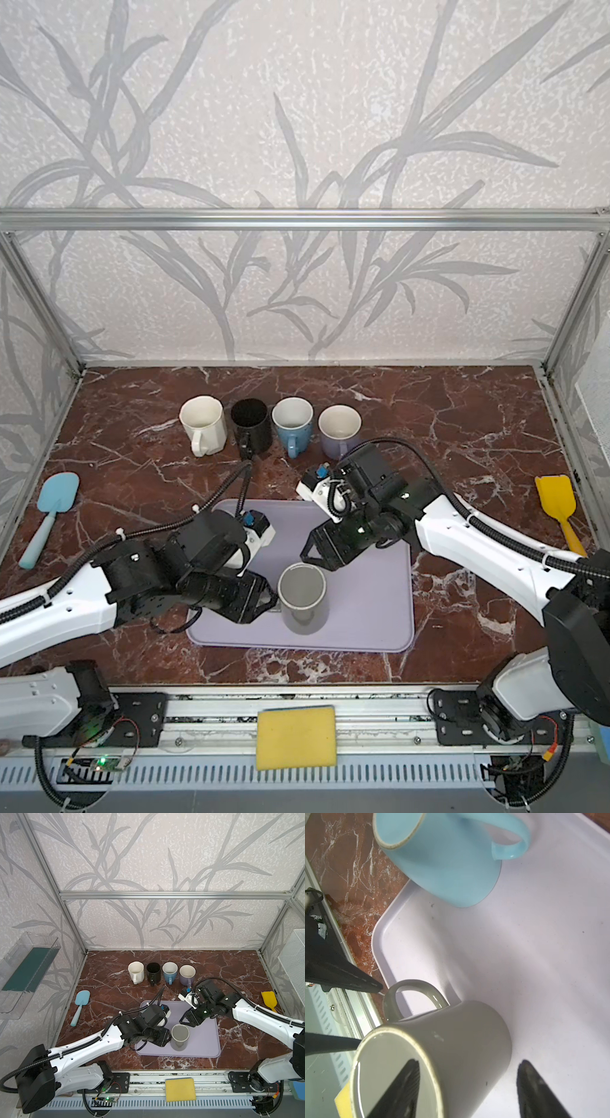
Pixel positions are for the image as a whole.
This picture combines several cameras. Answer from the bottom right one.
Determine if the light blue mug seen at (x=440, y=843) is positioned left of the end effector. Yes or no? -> yes
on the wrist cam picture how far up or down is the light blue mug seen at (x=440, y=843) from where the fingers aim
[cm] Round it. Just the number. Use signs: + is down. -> -9
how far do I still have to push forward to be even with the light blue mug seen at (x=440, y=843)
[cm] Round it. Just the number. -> 11
